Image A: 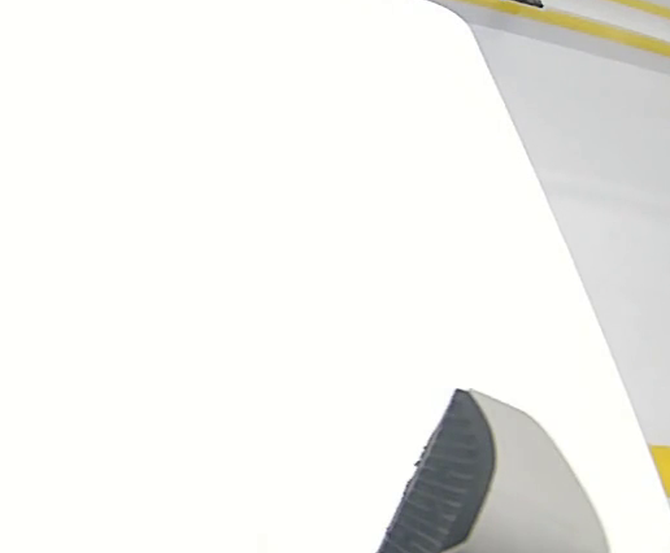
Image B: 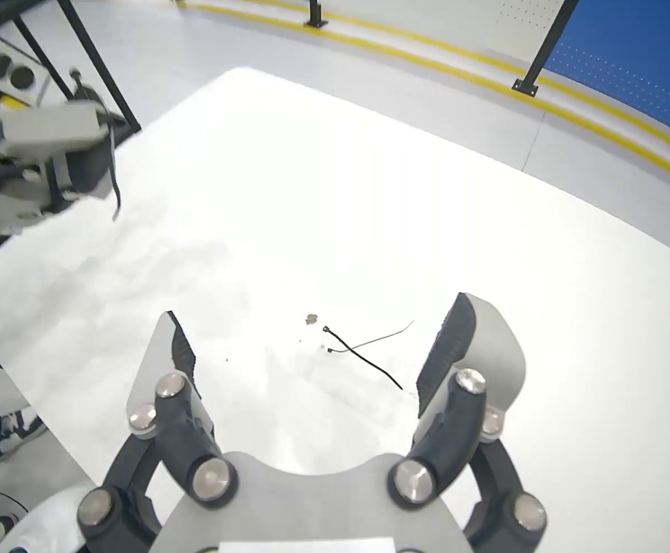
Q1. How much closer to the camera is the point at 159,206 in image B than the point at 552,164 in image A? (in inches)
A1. 56.6 in

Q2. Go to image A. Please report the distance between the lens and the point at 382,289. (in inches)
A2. 11.8 in

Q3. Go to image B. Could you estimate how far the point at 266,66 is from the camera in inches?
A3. 54.0 in

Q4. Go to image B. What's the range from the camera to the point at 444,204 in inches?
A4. 14.9 in

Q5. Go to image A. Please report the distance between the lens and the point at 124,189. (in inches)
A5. 11.1 in

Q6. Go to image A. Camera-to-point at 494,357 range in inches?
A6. 11.7 in

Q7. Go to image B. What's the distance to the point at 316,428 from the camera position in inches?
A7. 9.8 in

